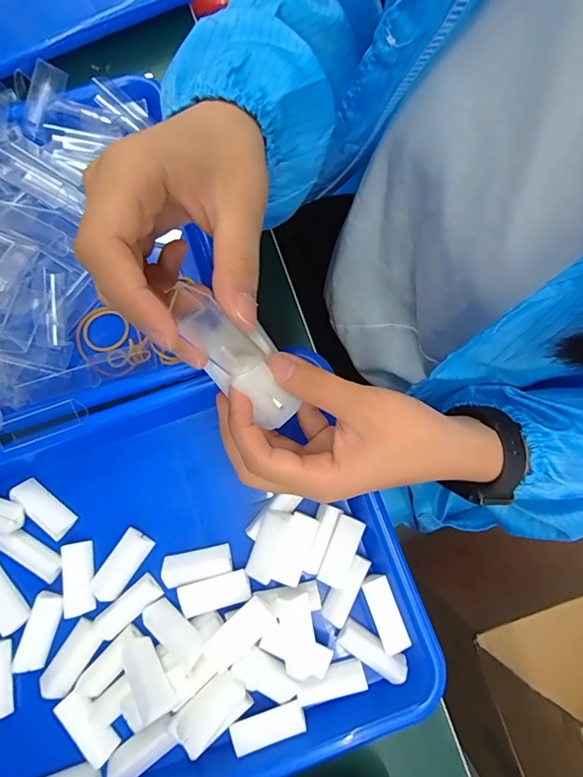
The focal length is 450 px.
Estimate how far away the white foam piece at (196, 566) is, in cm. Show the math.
Edges: (160, 574), (231, 559)
Actual size ~ 4.9 cm
Apparent size = sqrt((231 - 160)**2 + (574 - 559)**2) = 73 px
Distance from the camera = focal length * actual size / apparent size = 450 * 4.9 / 73 = 30.2 cm
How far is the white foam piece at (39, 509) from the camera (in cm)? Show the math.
Edges: (17, 485), (68, 531)
Actual size ~ 4.9 cm
Apparent size = sqrt((68 - 17)**2 + (531 - 485)**2) = 69 px
Distance from the camera = focal length * actual size / apparent size = 450 * 4.9 / 69 = 32.0 cm
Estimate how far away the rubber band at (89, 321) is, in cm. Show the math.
Edges: (86, 314), (121, 345)
Actual size ~ 3.6 cm
Apparent size = sqrt((121 - 86)**2 + (345 - 314)**2) = 47 px
Distance from the camera = focal length * actual size / apparent size = 450 * 3.6 / 47 = 34.5 cm
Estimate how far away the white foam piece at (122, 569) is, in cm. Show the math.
Edges: (143, 534), (97, 600)
Actual size ~ 5.5 cm
Apparent size = sqrt((143 - 97)**2 + (600 - 534)**2) = 80 px
Distance from the camera = focal length * actual size / apparent size = 450 * 5.5 / 80 = 30.9 cm
